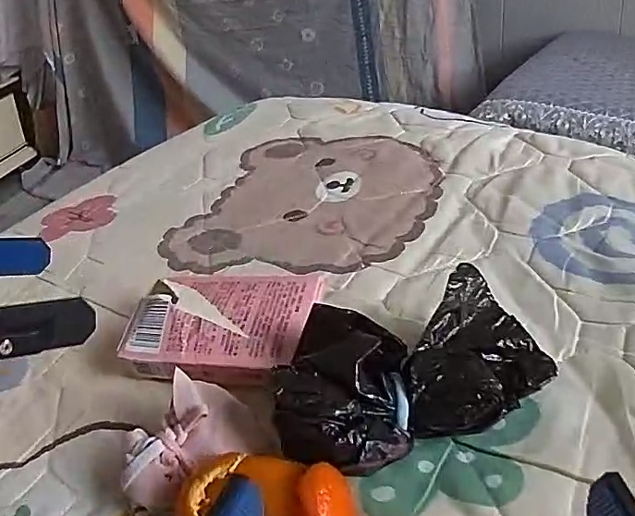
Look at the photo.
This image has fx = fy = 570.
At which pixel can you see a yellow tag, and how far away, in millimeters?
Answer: I don't see a yellow tag.
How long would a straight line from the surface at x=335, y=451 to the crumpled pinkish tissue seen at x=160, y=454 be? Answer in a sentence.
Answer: The distance separating the surface at x=335, y=451 and the crumpled pinkish tissue seen at x=160, y=454 is roughly 71 mm.
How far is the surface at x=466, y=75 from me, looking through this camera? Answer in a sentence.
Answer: The camera is separated from the surface at x=466, y=75 by 1500 mm.
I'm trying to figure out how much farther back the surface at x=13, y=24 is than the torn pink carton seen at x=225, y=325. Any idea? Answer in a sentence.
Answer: Compared with the torn pink carton seen at x=225, y=325, the surface at x=13, y=24 is farther from the lens by 1886 mm.
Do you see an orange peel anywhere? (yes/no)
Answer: Yes.
